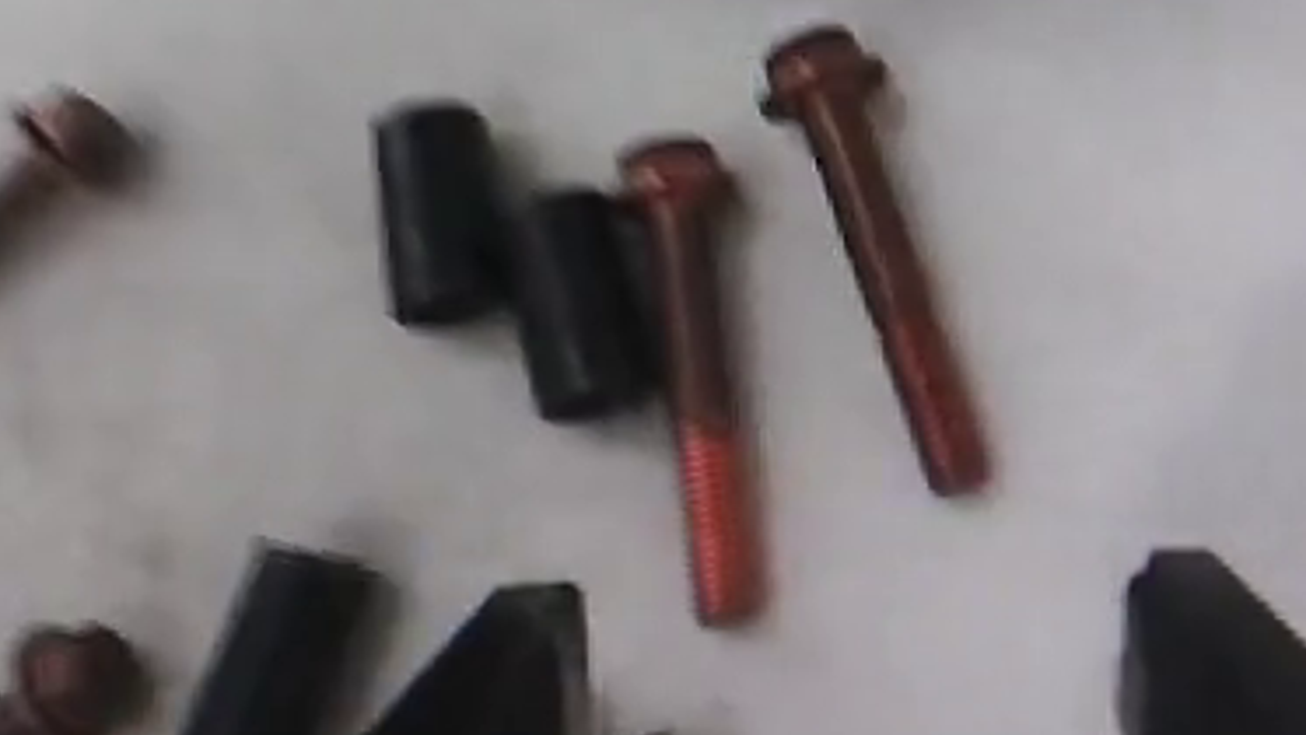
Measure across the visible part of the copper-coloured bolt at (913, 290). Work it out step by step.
Physical size ≈ 7.1 cm
Edges: (800, 35), (990, 463)
Apparent size = √((990 − 800)² + (463 − 35)²) = 468 px
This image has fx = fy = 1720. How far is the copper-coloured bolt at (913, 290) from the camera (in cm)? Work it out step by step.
Distance from the camera = focal length × physical size ÷ apparent size = 1720 × 7.1 ÷ 468 = 26.1 cm
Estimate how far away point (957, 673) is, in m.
0.240
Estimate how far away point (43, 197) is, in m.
0.311
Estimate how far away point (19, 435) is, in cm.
29.7
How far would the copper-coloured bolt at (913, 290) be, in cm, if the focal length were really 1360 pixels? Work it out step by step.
Distance from the camera = focal length × physical size ÷ apparent size = 1360 × 7.1 ÷ 468 = 20.6 cm
